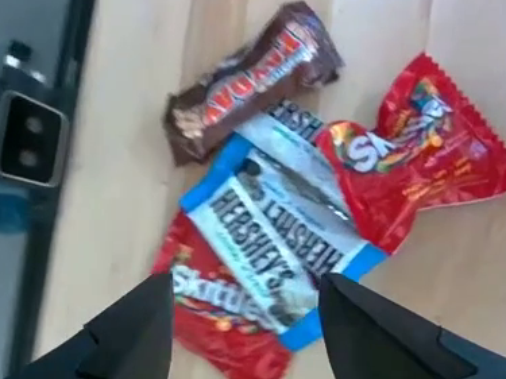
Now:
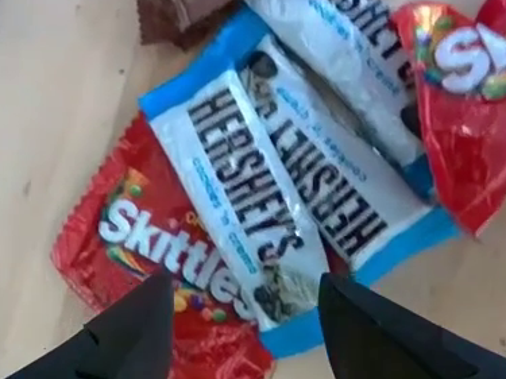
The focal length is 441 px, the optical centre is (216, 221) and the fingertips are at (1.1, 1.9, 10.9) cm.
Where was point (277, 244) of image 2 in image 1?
[277, 277]
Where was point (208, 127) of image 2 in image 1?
[224, 213]
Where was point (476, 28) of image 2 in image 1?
[367, 134]
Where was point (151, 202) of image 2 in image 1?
[197, 264]
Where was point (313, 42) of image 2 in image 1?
[279, 149]
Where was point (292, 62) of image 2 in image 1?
[270, 162]
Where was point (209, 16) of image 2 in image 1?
[214, 143]
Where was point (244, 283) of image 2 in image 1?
[263, 305]
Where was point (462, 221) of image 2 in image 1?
[382, 248]
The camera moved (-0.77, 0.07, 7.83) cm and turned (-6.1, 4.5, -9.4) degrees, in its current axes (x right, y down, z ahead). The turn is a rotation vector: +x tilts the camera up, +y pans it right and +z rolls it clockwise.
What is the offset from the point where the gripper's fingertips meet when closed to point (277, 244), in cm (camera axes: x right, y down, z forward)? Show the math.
Same point in image 1: (277, 277)
Lens distortion: small
Corrected for the turn = (277, 277) rotated by (6.1, -4.5, 9.4) degrees = (236, 236)
Parallax in x = 236 - 277 = -41 px
Pixels from centre = 236 - 216 = 20 px
Depth = (focal length * move right - pixels from centre * move ahead) / parallax = (441 * (-0.77) - 20 * 7.83) / (-41) = (-339.57 - 156.6) / (-41) = -496.17 / (-41) = 12.1 cm
Right of the camera = (x - centre x) * depth / focal length = (277 - 216) * 12.1 / 441 = 1.7 cm
Down from the camera = (y - centre y) * depth / focal length = (244 - 221) * 12.1 / 441 = 0.6 cm
Offset = (right, down, depth) - fingertips = (1.7, 0.6, 12.1) - (1.1, 1.9, 10.9) = (0.6, -1.3, 1.2) cm
Between the fingers? no
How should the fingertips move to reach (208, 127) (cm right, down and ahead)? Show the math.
Same point in image 1: (224, 213)
Lens distortion: small
Corrected for the turn = (224, 213) rotated by (6.1, -4.5, 9.4) degrees = (194, 164)
Parallax in y = 164 - 127 = 37 px
Pixels from centre = 164 - 221 = -57 px
Depth = (focal length * move down - pixels from centre * move ahead) / parallax = (441 * 0.07 - (-57) * 7.83) / 37 = (30.87 - (-446.31)) / 37 = 477.18 / 37 = 12.9 cm
Right of the camera = (x - centre x) * depth / focal length = (208 - 216) * 12.9 / 441 = -0.2 cm
Down from the camera = (y - centre y) * depth / focal length = (127 - 221) * 12.9 / 441 = -2.7 cm
Offset = (right, down, depth) - fingertips = (-0.2, -2.7, 12.9) - (1.1, 1.9, 10.9) = (-1.3, -4.6, 2.0) cm
Between the fingers? no
